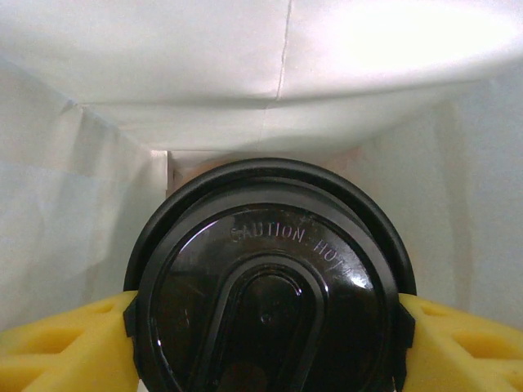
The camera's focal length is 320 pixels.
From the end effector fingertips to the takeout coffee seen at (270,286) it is 0.014 meters.
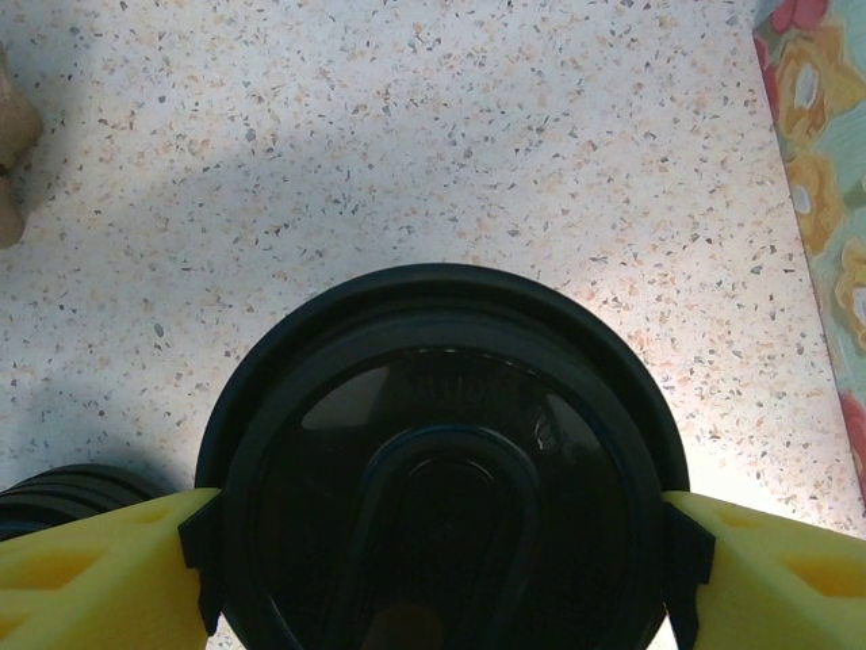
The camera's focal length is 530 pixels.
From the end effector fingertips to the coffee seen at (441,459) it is 0.016 meters.
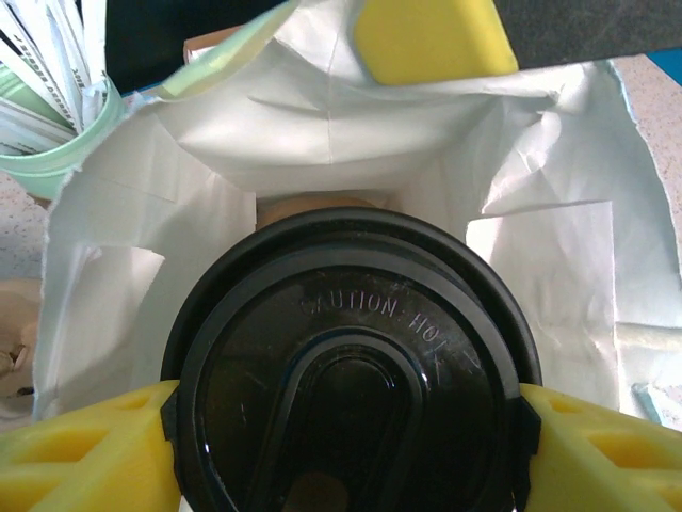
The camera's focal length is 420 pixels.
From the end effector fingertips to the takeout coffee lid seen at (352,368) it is 0.014 meters.
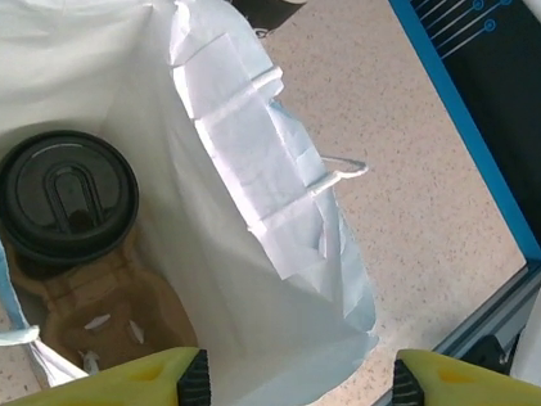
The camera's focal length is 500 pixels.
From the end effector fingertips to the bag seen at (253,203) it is 0.179 meters.
